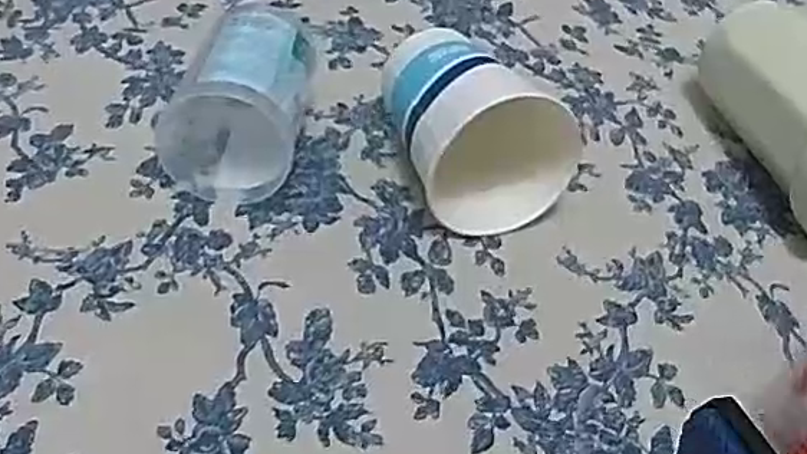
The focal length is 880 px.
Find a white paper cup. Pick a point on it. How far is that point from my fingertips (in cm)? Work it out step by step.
Where the fingertips would meet: pixel (324, 394), depth: about 13.1 cm
White paper cup: pixel (490, 144), depth: about 36.5 cm
Forward = object depth - fingertip depth = 36.5 - 13.1 = 23.4 cm
Right of the fingertips: about 6.9 cm
Down from the fingertips: about -4.3 cm
Straight-line distance = sqrt(forward^2 + right^2 + down^2) = sqrt(23.4^2 + 6.9^2 + (-4.3)^2) = 24.8 cm
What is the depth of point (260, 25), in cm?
40.1
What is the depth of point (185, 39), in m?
0.483
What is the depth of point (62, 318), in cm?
32.7
